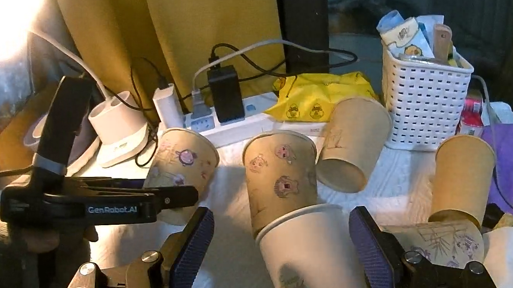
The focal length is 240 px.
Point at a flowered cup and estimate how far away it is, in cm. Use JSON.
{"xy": [281, 176], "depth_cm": 18.2}
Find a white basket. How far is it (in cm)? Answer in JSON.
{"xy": [425, 99], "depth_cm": 22.3}
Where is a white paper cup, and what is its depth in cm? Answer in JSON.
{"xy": [311, 275], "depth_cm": 11.9}
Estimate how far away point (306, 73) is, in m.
0.34
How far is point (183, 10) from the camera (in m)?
0.25
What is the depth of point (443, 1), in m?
0.31
